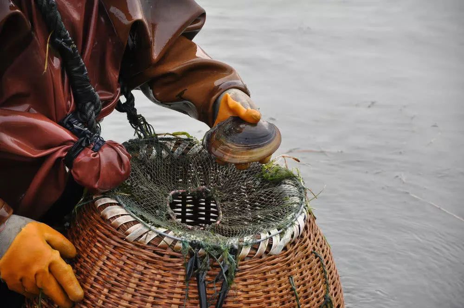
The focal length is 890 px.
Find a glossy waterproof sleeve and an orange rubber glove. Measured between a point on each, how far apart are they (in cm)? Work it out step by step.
Glossy waterproof sleeve: pixel (190, 80), depth ≈ 168.5 cm
Orange rubber glove: pixel (241, 111), depth ≈ 155.4 cm
Offset across the image ≈ 11.5 cm
Depth offset = 168.5 − 155.4 = 13.1 cm
Straight-line distance = √(offset across the image² + depth offset²) = √(11.5² + 13.1²) = 17.4 cm
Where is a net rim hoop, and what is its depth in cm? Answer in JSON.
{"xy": [239, 240], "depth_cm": 144.0}
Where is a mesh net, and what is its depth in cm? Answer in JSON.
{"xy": [205, 192], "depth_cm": 173.5}
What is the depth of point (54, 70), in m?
1.465
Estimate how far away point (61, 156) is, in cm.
145.0
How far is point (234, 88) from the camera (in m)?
1.663
